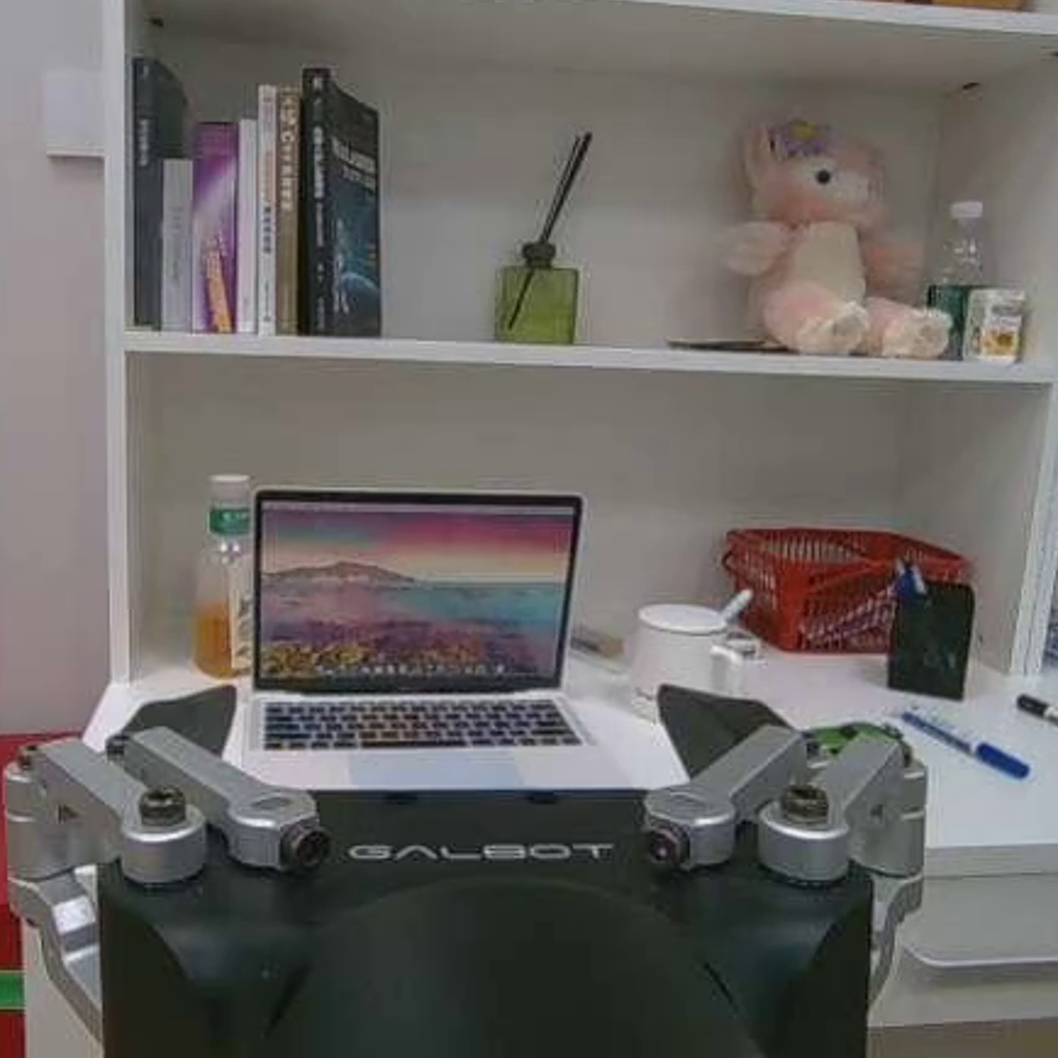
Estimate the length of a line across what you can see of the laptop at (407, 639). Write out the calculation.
Actual span ~ 29.4 cm
Endpoints: (257, 639), (566, 639)
Span in pixels = 566 - 257 = 309 px
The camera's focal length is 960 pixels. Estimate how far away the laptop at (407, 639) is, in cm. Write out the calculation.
Distance from the camera = focal length * actual span / span in pixels = 960 * 29.4 / 309 = 91.3 cm
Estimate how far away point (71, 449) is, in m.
1.142
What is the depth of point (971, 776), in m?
0.813
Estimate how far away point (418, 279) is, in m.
1.146
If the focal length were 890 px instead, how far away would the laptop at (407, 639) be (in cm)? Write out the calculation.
Distance from the camera = focal length * actual span / span in pixels = 890 * 29.4 / 309 = 84.7 cm
